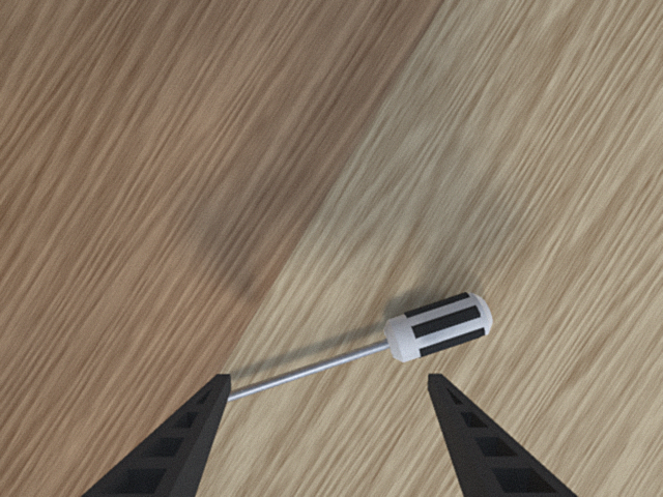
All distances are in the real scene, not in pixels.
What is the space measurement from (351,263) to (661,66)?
15.6 centimetres

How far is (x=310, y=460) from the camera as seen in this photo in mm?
170

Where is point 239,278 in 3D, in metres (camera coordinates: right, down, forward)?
(-0.040, 0.013, 0.169)

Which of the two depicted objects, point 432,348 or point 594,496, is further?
point 594,496

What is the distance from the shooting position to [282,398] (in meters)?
0.170

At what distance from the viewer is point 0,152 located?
0.167 meters

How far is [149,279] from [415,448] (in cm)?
13.8

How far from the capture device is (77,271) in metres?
0.169

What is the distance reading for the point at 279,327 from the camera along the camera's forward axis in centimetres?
16.9

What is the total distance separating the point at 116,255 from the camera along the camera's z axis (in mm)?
168

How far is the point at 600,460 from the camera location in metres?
0.170

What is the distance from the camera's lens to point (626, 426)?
17.0cm

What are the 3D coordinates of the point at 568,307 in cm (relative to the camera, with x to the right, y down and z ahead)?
(10.2, 2.5, 16.8)

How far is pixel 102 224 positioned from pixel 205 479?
0.395 ft

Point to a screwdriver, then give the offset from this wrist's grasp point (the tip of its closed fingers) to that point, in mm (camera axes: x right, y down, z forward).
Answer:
(403, 338), offset (29, -10, 19)

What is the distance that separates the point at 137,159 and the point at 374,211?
0.342 feet
